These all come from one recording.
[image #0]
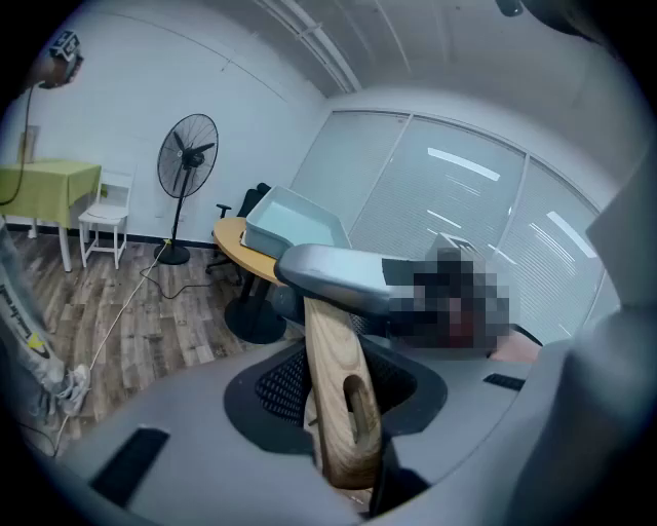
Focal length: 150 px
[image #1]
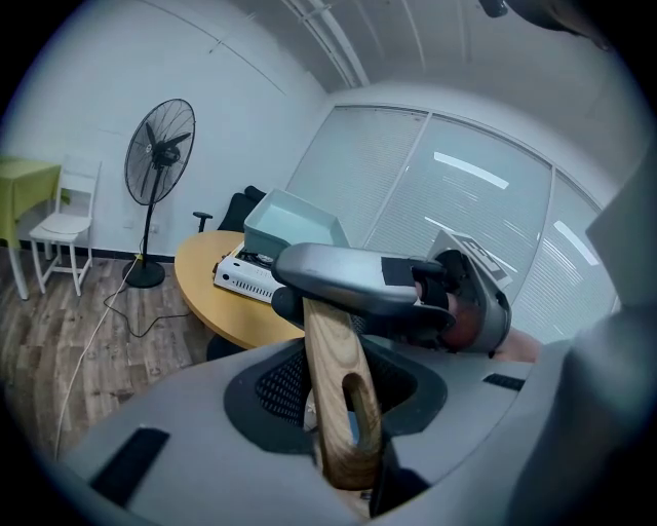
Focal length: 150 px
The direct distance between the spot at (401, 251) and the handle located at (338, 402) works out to 100.9 cm.
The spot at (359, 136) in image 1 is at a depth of 114.3 cm.
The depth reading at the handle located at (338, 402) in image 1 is 6.4 cm.
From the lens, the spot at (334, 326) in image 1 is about 9.3 cm away.
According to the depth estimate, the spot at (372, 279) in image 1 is 7.7 cm from the camera.
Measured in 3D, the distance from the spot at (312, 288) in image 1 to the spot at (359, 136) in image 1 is 157.5 cm.
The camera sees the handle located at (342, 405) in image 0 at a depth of 6.4 cm.
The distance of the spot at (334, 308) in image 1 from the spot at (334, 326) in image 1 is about 1.1 cm.
